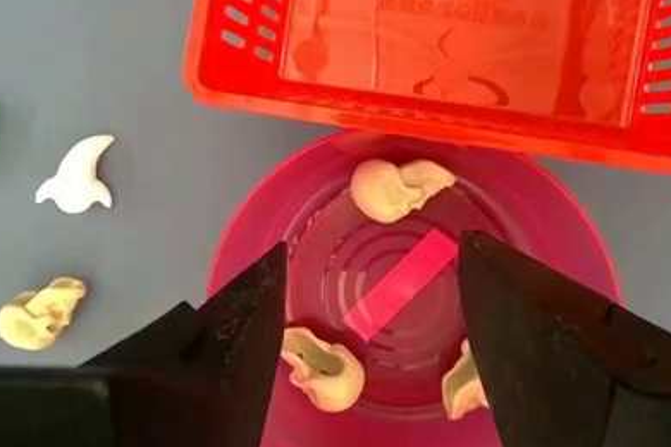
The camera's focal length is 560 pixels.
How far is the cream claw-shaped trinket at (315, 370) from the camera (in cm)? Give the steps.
Actual size ≈ 1.9 cm
Edge pixels: (300, 386), (340, 345)
Size in the image = √((340 − 300)² + (386 − 345)²) = 57 px
Distance = focal length × actual size ÷ size in the image = 560 × 1.9 ÷ 57 = 18.7 cm
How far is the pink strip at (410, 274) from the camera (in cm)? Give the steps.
Actual size ≈ 4.7 cm
Edge pixels: (353, 330), (447, 239)
Size in the image = √((447 − 353)² + (330 − 239)²) = 131 px
Distance = focal length × actual size ÷ size in the image = 560 × 4.7 ÷ 131 = 20.1 cm
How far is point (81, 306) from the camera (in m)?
0.219
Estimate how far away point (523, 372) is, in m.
0.076
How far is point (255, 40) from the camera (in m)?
0.179
